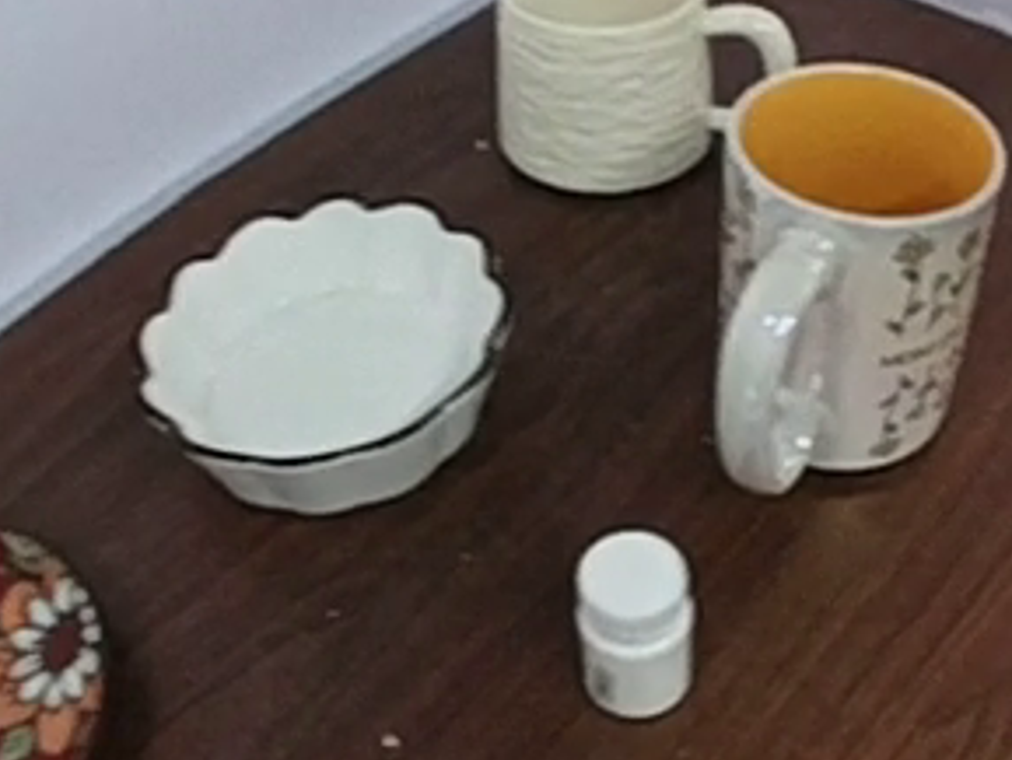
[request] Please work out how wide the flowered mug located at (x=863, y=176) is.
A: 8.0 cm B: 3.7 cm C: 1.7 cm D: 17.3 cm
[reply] A
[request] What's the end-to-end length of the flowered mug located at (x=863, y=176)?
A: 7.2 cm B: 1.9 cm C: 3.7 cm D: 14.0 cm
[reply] D
